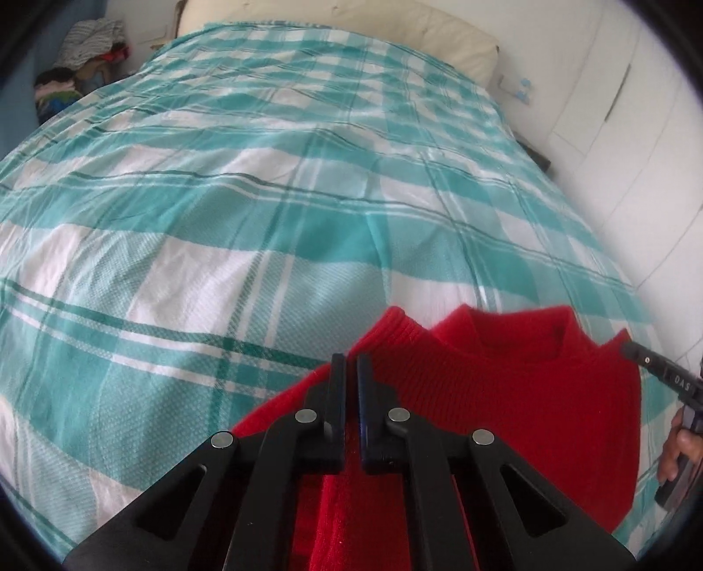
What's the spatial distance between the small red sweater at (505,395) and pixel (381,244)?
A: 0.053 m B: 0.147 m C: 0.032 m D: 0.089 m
B
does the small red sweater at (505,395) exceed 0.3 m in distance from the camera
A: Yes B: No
B
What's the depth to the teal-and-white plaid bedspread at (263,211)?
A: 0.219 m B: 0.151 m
A
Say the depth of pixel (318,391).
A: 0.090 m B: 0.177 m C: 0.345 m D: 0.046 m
A
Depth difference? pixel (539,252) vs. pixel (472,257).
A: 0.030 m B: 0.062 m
B
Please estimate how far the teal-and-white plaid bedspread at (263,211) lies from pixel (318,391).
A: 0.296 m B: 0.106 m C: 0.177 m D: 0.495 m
C
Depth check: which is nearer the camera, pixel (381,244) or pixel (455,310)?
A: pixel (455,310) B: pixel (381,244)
A
